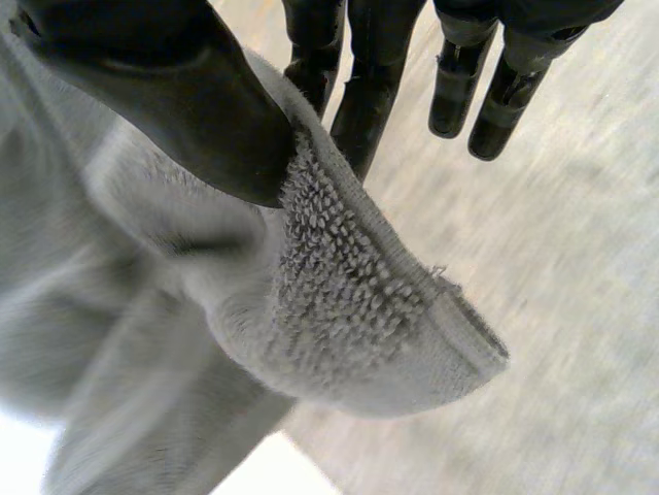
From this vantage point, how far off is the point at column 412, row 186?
61.7 cm
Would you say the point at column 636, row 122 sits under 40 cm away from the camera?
no
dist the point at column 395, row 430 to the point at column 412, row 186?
35.4 cm
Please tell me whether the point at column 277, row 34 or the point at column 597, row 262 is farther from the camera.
the point at column 277, row 34
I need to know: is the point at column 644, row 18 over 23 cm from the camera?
yes
